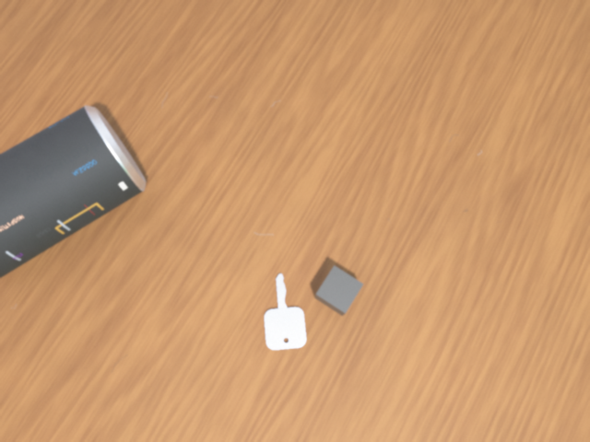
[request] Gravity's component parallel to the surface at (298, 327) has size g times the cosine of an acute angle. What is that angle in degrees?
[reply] roughly 90 deg
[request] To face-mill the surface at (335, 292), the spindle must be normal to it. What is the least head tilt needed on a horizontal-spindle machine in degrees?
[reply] roughly 90 deg
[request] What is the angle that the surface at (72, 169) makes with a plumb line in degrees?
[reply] roughly 65 deg
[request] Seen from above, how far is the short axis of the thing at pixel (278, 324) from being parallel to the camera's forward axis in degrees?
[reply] roughly 85 deg
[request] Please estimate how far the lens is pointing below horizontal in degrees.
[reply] roughly 75 deg
